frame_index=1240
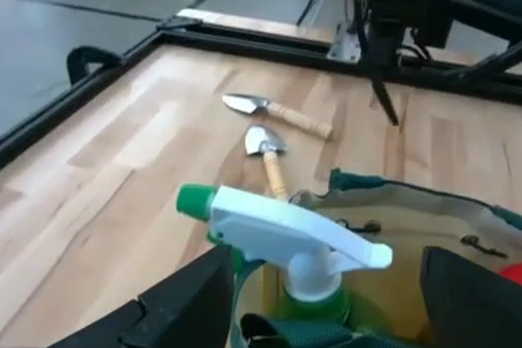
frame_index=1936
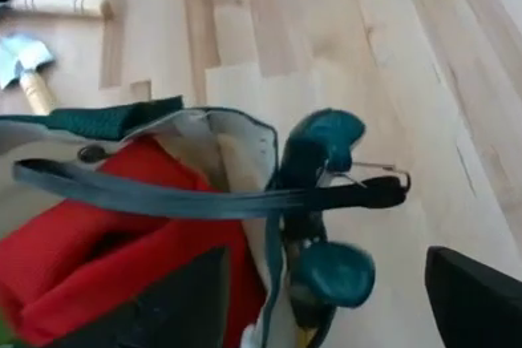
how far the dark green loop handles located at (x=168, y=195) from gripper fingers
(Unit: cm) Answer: About 4.6 centimetres.
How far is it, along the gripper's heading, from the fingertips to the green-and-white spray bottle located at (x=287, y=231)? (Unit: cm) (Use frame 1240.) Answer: About 6.7 centimetres.
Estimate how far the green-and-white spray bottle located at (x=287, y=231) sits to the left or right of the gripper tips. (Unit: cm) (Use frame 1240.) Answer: 1.2 centimetres left.
